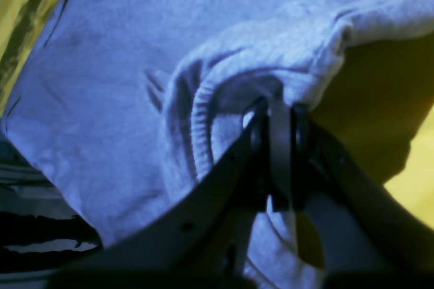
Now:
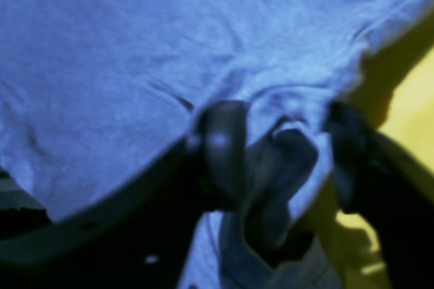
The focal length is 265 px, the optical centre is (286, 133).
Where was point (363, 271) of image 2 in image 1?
out of view
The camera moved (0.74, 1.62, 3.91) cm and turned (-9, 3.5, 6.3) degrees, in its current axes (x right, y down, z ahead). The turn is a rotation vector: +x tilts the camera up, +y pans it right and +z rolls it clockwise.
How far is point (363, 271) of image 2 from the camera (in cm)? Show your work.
In image 1: out of view, so can't triangulate
Estimated depth: about 13.7 cm
